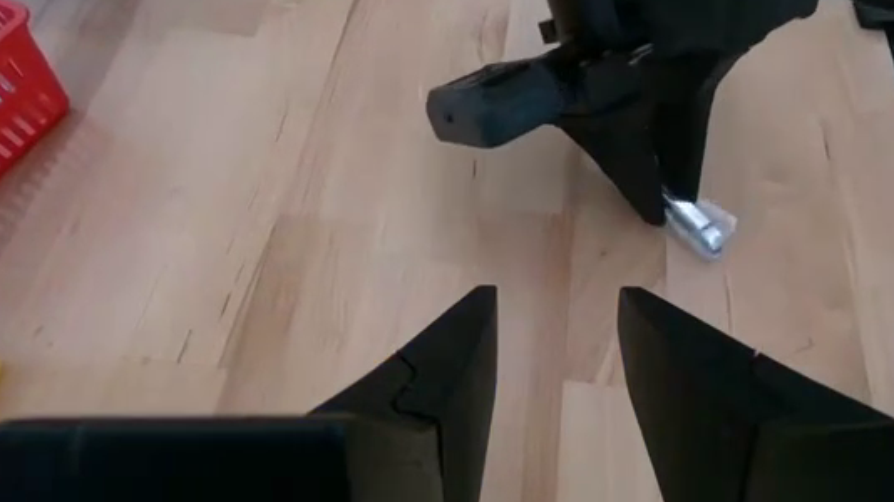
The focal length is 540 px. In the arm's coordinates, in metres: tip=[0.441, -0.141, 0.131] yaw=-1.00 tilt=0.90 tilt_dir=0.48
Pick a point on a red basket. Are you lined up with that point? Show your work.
Red basket: pixel (17, 96)
Where the gripper would land if lowered vertically: (502, 433)
Offset right in the picture ≈ -0.221 m
Offset up in the picture ≈ 0.130 m
Picture right, in the arm's axes = (cos(yaw), sin(yaw)) = (cos(-1.00), sin(-1.00)) = (0.540, -0.841)
Picture up, in the arm's axes = (-sin(yaw), cos(yaw)) = (0.841, 0.540)
Move = offset right × picture right + offset up × picture up = -0.221 × (0.540, -0.841) + 0.130 × (0.841, 0.540) = (-0.010, 0.256) m
Goal = tip + move = (0.441, -0.141) + (-0.010, 0.256) = (0.431, 0.115) m
Length of the move = √((-0.010)² + 0.256²) = 0.256 m
Lined up (within 0.02 m)? 0.256 ≥ 0.02, so no
